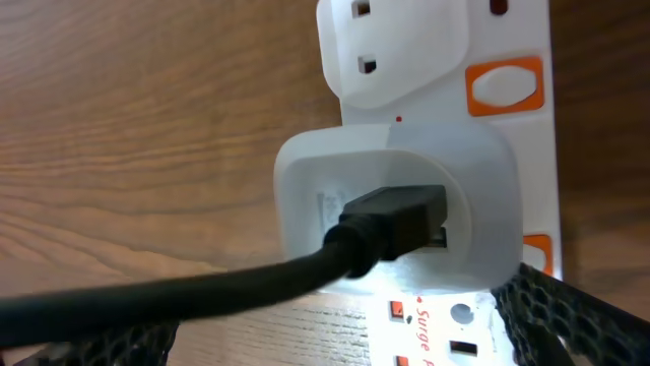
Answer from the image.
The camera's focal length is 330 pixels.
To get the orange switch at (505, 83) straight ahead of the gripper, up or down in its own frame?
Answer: Up.
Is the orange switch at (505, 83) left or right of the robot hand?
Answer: Right.
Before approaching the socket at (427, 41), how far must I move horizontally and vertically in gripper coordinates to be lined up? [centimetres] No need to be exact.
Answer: 3 centimetres right / 7 centimetres up.
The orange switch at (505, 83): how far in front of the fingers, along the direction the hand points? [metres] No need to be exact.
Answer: ~0.03 metres.
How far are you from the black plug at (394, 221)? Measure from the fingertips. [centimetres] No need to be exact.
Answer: ~5 centimetres.
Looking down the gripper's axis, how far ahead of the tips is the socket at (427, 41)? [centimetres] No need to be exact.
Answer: ~4 centimetres.
